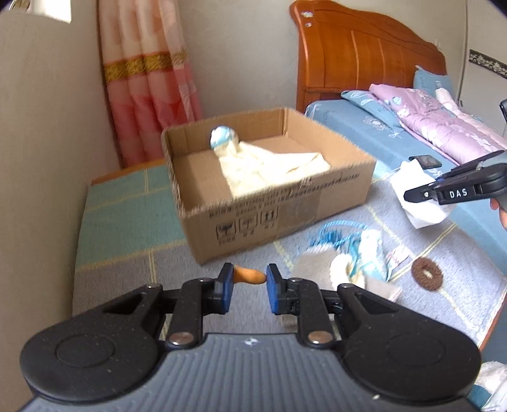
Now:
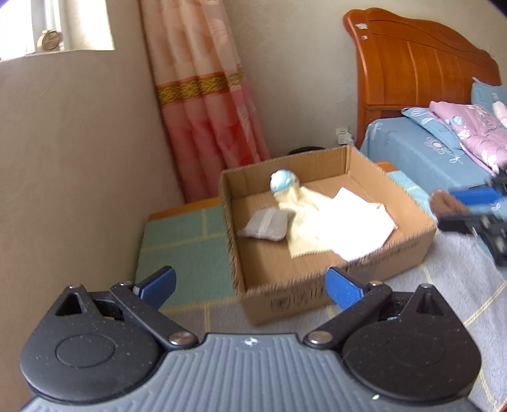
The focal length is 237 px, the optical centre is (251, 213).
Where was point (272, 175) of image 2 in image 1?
[212, 132]
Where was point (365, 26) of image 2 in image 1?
[310, 14]
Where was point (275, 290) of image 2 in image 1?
[220, 209]
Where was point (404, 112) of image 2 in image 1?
[344, 94]
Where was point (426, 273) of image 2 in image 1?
[372, 211]
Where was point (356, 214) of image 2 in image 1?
[295, 161]
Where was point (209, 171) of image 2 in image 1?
[150, 148]
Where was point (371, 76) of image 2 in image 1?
[312, 60]
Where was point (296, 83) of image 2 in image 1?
[237, 67]
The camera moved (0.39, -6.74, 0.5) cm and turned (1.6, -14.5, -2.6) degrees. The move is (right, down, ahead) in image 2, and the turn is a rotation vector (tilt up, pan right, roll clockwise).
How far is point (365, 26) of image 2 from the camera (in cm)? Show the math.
Same point in image 1: (310, 14)
Lens distortion: too large to triangulate
Depth by eye ≈ 78.0 cm
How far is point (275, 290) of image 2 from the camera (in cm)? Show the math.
Same point in image 1: (220, 209)
Lens distortion: small
Corrected for the turn = (220, 209) rotated by (-1.6, 14.5, 2.6) degrees = (280, 216)
Parallax in y = 216 - 290 = -74 px
Pixels from centre = 216 - 213 = 3 px
Depth = (focal length × move down - pixels from centre × move ahead) / parallax = (237 × (-6.74) - 3 × 0.5) / (-74) = (-1597.38 - 1.5) / (-74) = -1598.88 / (-74) = 21.6 cm
